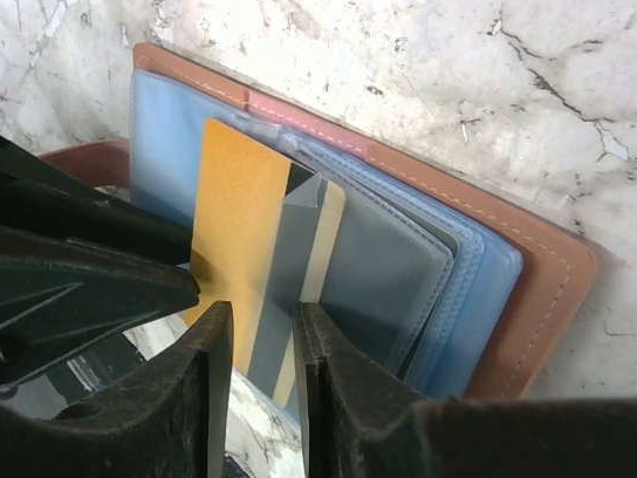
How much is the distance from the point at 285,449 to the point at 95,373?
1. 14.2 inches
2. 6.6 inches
2
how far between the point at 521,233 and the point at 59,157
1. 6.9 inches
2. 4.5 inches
1
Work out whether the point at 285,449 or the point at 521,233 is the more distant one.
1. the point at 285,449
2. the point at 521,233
1
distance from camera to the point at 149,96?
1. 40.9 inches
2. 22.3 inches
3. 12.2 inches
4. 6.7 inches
4
